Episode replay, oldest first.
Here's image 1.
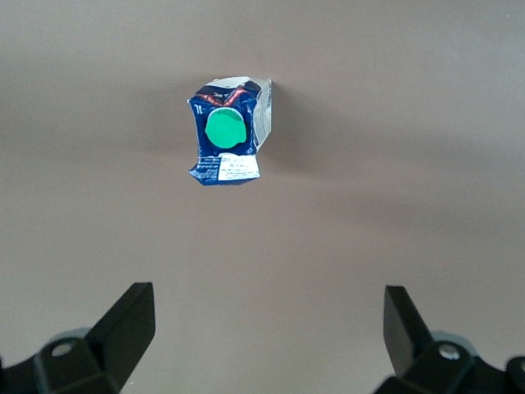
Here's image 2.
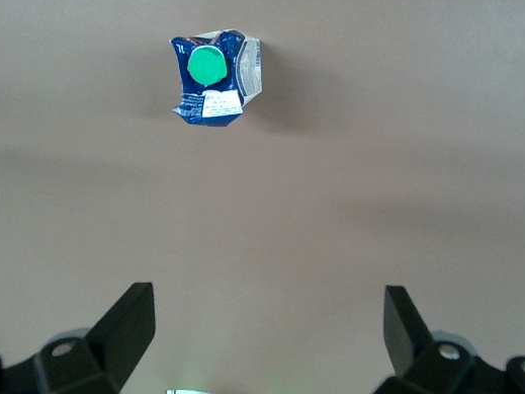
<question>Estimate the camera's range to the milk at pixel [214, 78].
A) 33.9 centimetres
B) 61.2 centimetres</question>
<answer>A</answer>
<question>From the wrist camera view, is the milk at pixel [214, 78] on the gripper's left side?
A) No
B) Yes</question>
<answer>B</answer>
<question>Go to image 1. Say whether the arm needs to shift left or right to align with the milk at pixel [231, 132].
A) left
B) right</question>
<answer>A</answer>
